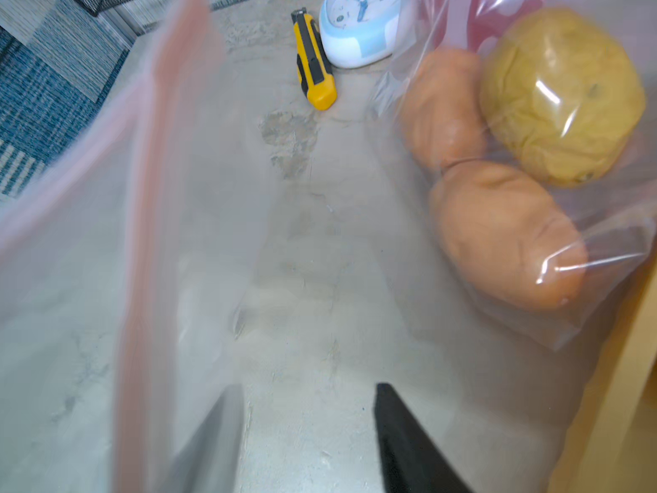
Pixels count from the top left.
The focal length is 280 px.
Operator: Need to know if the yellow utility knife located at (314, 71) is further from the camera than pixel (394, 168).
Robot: Yes.
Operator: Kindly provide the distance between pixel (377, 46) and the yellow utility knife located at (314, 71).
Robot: 2.6 inches.
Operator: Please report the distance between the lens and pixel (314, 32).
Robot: 12.9 inches.
